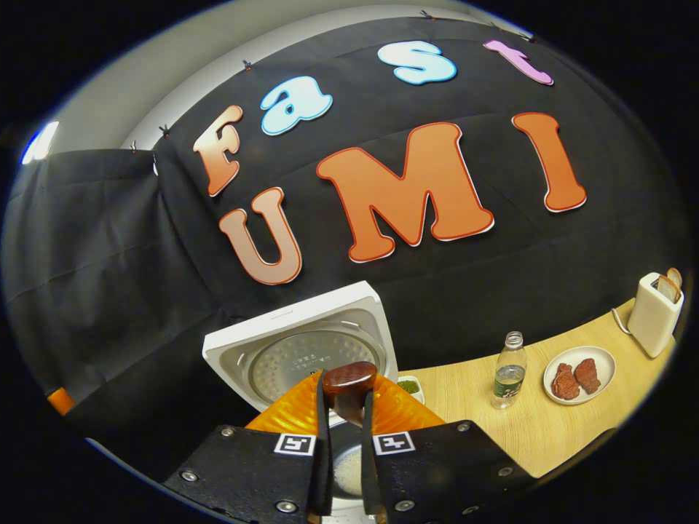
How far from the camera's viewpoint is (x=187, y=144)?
2.130ft

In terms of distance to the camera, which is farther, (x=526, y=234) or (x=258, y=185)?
(x=258, y=185)

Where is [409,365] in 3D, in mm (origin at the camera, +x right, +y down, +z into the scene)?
(186, 357, 629)

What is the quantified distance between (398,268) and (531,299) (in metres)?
0.38

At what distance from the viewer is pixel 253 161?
1.943 ft

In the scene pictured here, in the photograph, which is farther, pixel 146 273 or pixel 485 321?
pixel 146 273

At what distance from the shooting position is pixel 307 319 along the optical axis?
0.24 metres

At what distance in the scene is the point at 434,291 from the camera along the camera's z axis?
1.790ft

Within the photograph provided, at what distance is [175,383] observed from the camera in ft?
1.59

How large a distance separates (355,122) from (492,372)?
0.79m

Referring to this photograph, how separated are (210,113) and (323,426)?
101.3 cm

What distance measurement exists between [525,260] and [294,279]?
2.072 ft

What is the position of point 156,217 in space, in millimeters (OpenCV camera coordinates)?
(-778, -214, 687)

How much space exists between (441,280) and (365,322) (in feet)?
1.10

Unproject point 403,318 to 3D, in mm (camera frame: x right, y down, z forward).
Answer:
(143, 170, 593)

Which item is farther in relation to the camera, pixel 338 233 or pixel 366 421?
pixel 338 233

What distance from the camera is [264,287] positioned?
73.0 cm

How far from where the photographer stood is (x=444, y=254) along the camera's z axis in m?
0.51

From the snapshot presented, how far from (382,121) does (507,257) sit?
1.541ft

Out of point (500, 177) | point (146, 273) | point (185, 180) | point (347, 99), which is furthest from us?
point (185, 180)

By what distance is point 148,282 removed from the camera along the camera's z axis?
1.869 ft

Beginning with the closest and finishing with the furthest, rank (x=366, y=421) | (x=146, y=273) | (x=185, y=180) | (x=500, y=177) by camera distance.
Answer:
(x=366, y=421) → (x=500, y=177) → (x=146, y=273) → (x=185, y=180)

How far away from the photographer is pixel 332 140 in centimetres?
51.1
